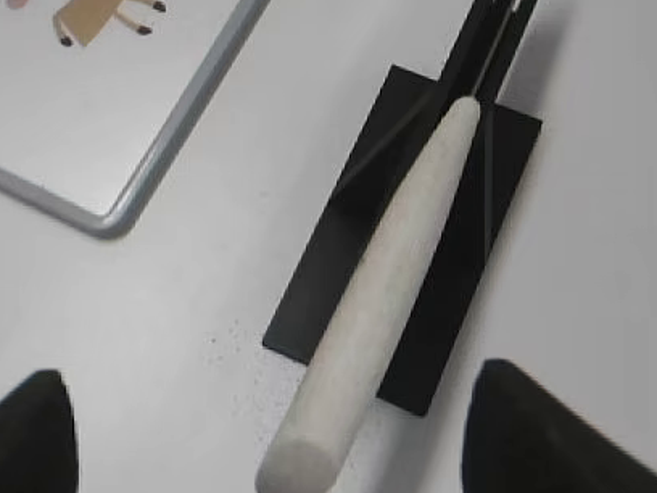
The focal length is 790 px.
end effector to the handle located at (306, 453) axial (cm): 5.6
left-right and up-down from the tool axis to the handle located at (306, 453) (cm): right 0.8, down 4.9
